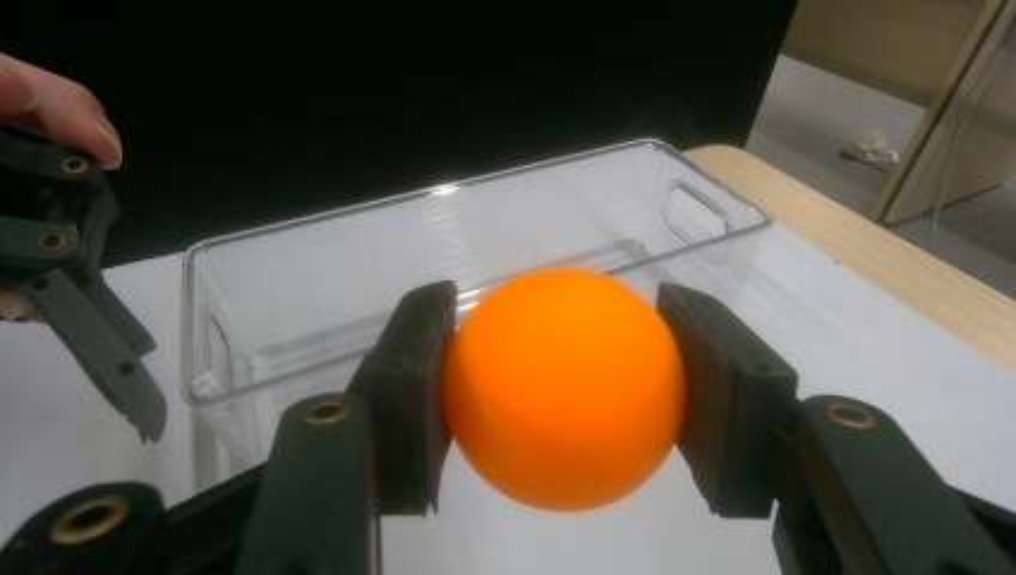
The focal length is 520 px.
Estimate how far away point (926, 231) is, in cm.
153.6
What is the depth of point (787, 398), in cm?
6.7
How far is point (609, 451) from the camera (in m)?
0.070
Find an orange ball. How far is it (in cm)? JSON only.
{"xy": [561, 370], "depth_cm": 7.0}
